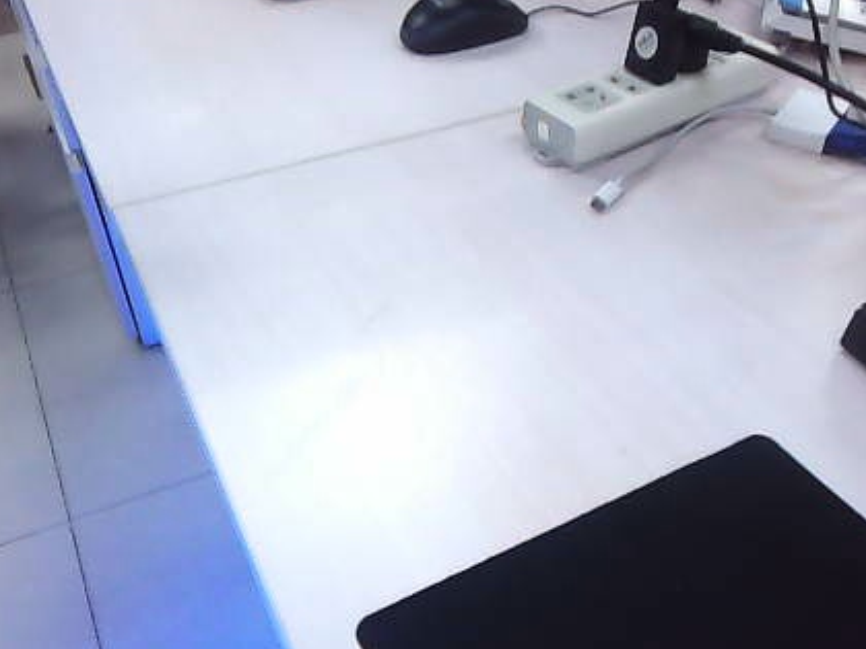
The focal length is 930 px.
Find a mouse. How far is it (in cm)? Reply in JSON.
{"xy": [456, 17], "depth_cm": 76.2}
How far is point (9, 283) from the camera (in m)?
1.830
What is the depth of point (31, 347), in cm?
169.4
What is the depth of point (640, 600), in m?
0.387
